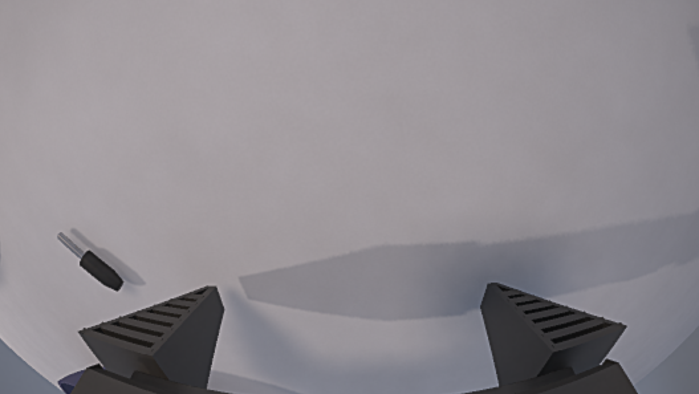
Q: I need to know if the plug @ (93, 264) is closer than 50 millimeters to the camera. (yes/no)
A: No.
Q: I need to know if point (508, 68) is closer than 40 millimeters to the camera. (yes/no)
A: No.
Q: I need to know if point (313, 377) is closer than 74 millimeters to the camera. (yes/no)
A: No.
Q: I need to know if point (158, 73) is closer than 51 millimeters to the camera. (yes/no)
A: No.
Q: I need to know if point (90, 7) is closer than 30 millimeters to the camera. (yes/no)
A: No.
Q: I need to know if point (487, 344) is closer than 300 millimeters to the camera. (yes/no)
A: Yes.
